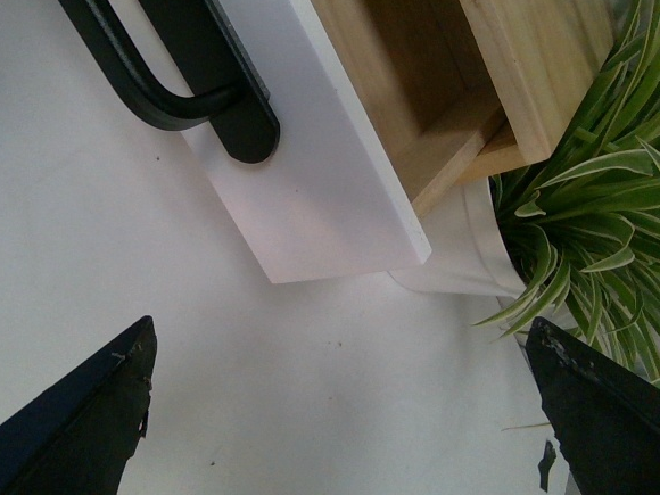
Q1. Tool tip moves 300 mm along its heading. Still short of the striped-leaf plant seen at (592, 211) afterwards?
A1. No.

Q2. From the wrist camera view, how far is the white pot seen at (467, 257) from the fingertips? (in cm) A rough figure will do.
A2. About 29 cm.

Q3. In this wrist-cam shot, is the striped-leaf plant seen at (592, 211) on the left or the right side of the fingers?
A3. Right.

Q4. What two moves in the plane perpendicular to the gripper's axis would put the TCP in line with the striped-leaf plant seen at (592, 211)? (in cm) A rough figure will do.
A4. Right: 19 cm, down: 7 cm.

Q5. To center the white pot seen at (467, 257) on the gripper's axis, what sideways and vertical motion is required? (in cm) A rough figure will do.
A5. Right: 13 cm, down: 13 cm.

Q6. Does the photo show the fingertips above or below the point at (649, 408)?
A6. Above.

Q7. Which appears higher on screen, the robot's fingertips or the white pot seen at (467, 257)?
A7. The white pot seen at (467, 257).

